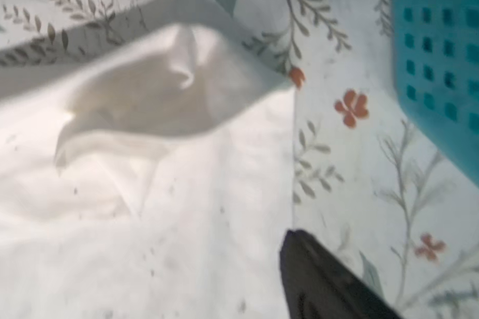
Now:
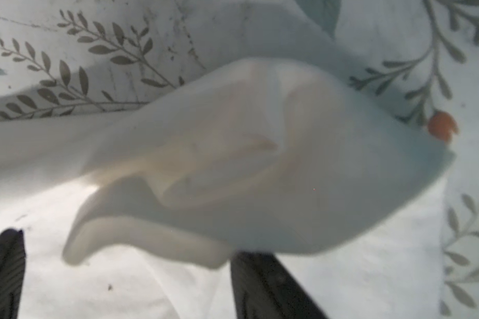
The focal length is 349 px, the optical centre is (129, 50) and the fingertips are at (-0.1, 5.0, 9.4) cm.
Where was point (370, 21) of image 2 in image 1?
[254, 7]
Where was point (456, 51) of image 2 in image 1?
[304, 28]
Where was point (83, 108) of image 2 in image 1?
[63, 59]
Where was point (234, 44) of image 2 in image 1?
[169, 17]
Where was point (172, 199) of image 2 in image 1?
[124, 120]
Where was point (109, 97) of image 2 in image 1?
[82, 51]
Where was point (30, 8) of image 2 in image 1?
out of view
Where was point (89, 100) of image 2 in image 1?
[68, 53]
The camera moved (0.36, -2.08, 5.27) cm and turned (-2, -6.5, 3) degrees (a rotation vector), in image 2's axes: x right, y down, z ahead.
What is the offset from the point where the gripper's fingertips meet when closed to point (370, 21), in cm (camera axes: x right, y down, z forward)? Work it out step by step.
Same point in image 1: (254, 7)
Lens distortion: small
Corrected for the turn = (254, 7) rotated by (2, 6.5, -3) degrees = (299, -16)
Shift in x = 299 - 370 = -71 px
Pixels from centre = 299 - 129 = 170 px
Depth = (focal length * move right - pixels from centre * move ahead) / shift = (349 * 0.36 - 170 * 5.27) / (-71) = (125.64 - 895.9) / (-71) = -770.26 / (-71) = 10.8 cm
Right of the camera = (x - centre x) * depth / focal length = (370 - 129) * 10.8 / 349 = 7.5 cm
Down from the camera = (y - centre y) * depth / focal length = (21 - 50) * 10.8 / 349 = -0.9 cm
From the fingertips = (right, down, depth) - fingertips = (7.5, -0.9, 10.8) - (-0.1, 5.0, 9.4) = (7.6, -5.9, 1.4) cm
If I closed now, would that point be between the fingertips? no
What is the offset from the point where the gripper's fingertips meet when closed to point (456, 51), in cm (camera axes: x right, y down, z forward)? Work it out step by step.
Same point in image 1: (304, 28)
Lens distortion: small
Corrected for the turn = (304, 28) rotated by (2, 6.5, -3) degrees = (356, 3)
Shift in x = 356 - 456 = -100 px
Pixels from centre = 356 - 129 = 227 px
Depth = (focal length * move right - pixels from centre * move ahead) / shift = (349 * 0.36 - 227 * 5.27) / (-100) = (125.64 - 1196.29) / (-100) = -1070.65 / (-100) = 10.7 cm
Right of the camera = (x - centre x) * depth / focal length = (456 - 129) * 10.7 / 349 = 10.0 cm
Down from the camera = (y - centre y) * depth / focal length = (51 - 50) * 10.7 / 349 = 0.0 cm
From the fingertips = (right, down, depth) - fingertips = (10.0, 0.0, 10.7) - (-0.1, 5.0, 9.4) = (10.1, -5.0, 1.3) cm
If I closed now, would that point be between the fingertips? no
